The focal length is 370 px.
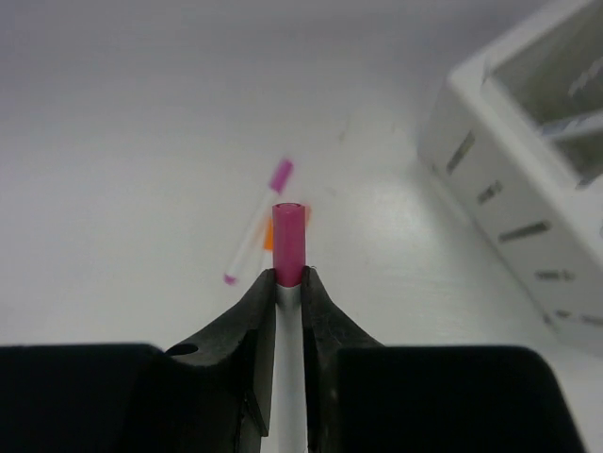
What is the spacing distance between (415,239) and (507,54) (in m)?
0.159

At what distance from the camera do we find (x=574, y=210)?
17.8 cm

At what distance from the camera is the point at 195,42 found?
1.265 feet

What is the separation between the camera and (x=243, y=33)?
1.235 feet

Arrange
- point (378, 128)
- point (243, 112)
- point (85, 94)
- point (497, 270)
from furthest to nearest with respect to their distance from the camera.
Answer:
point (85, 94)
point (243, 112)
point (378, 128)
point (497, 270)

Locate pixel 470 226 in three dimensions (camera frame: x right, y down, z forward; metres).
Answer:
(0.139, -0.002, 0.308)

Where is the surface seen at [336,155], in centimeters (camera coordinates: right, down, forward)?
(3.0, -6.7, 33.9)

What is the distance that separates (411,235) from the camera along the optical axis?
1.039 feet

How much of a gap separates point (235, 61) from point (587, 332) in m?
0.366

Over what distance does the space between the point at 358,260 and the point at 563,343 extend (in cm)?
16.6

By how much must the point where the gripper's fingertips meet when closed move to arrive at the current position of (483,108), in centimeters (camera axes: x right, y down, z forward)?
(9.9, -8.2, 4.3)

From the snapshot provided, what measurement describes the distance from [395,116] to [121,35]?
313 mm

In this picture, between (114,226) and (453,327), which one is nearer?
(453,327)

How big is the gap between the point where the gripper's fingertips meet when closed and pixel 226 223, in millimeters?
213

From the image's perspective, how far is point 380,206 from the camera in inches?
12.81

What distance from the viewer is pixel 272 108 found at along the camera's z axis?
1.175 ft

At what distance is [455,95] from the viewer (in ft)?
0.653

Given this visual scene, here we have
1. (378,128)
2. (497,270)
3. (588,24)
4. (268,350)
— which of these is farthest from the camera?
(378,128)

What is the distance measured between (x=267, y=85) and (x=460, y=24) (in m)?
0.186

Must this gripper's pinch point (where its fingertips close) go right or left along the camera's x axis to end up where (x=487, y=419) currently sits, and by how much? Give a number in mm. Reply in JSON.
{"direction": "right", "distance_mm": 20}

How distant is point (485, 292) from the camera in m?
0.299

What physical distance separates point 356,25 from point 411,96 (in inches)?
3.60

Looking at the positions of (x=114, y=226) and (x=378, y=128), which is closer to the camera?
(x=378, y=128)

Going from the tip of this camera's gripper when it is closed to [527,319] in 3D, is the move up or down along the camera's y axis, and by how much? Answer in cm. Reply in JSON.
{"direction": "down", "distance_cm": 5.2}

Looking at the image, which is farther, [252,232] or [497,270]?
[252,232]

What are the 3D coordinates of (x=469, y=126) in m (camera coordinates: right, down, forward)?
(0.091, -0.056, 0.204)

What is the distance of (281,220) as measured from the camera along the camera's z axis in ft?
0.468
